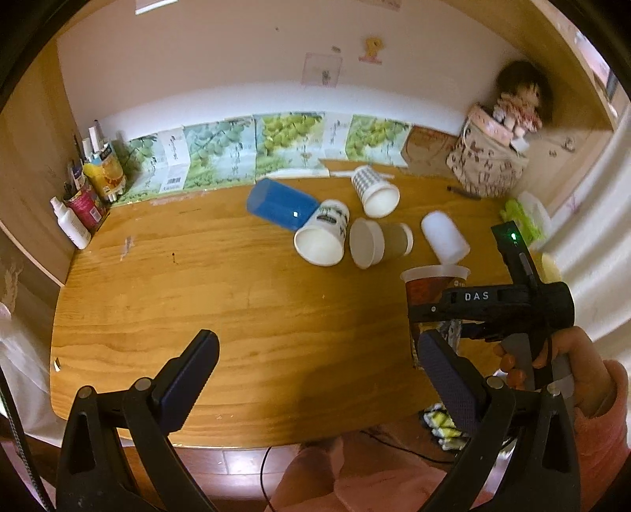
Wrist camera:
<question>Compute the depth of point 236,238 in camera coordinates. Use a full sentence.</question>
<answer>In camera coordinates, point 236,238 has a depth of 37.4 centimeters.</answer>
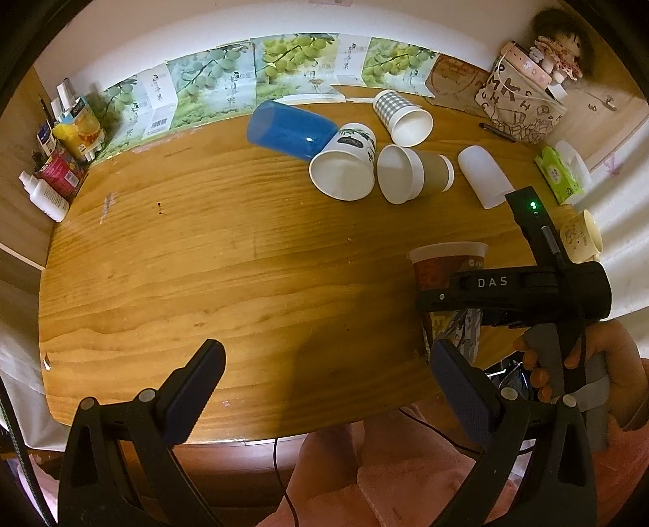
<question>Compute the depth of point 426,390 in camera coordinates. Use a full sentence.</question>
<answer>In camera coordinates, point 426,390 has a depth of 23.4 centimeters.</answer>
